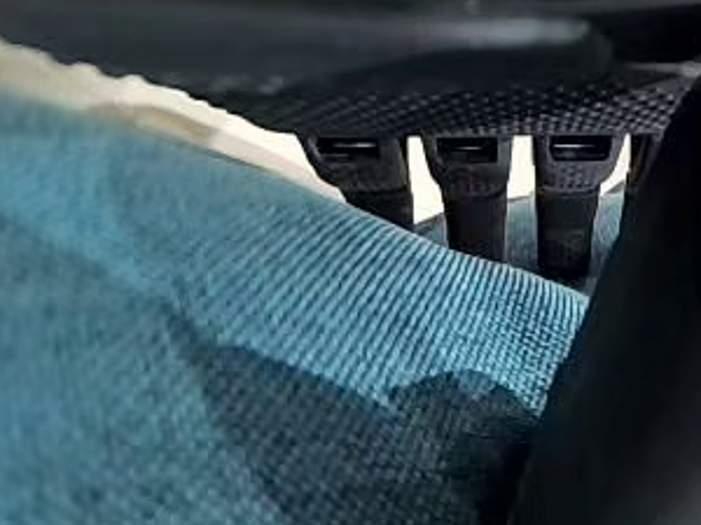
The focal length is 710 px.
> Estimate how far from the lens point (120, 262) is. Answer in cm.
11.8 cm
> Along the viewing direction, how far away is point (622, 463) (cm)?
7.0 cm
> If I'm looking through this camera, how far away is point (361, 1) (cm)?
6.1 cm
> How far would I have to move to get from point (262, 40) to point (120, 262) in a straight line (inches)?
2.2 in
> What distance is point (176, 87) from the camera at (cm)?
9.0 cm
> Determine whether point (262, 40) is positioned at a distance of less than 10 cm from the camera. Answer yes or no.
yes
